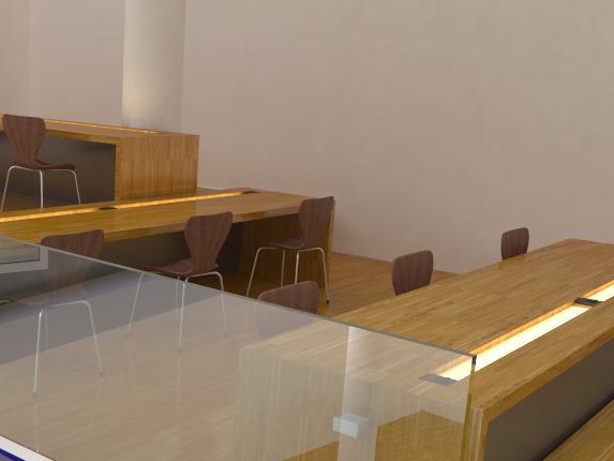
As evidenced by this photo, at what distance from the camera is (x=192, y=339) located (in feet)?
9.38

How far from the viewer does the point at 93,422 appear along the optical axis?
317 cm

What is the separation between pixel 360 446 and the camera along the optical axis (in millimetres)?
2523

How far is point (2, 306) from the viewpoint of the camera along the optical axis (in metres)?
3.42

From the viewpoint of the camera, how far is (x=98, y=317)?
311 cm

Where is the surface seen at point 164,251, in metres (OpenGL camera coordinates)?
(-0.93, -0.14, -6.14)

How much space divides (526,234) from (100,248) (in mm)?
2293

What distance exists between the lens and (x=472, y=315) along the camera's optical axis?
345 cm

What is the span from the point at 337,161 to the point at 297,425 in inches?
211

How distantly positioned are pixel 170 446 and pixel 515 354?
1.12 meters

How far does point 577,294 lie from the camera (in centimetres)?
397

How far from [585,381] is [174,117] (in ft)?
13.7

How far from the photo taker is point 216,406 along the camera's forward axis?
2823mm

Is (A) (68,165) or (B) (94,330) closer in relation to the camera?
(B) (94,330)

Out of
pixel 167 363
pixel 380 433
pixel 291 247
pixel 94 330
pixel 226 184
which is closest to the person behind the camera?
pixel 380 433

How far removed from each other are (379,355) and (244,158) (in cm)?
603

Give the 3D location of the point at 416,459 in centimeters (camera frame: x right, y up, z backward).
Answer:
(28, -58, -242)

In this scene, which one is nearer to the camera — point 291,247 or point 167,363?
point 167,363

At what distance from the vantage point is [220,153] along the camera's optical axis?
8.51m

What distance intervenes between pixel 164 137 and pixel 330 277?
1.66m

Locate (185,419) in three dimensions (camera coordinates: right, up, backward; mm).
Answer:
(-376, -588, -2905)

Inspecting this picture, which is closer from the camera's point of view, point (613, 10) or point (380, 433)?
point (380, 433)

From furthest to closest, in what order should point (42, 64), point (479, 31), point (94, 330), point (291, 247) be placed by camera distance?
1. point (42, 64)
2. point (479, 31)
3. point (291, 247)
4. point (94, 330)
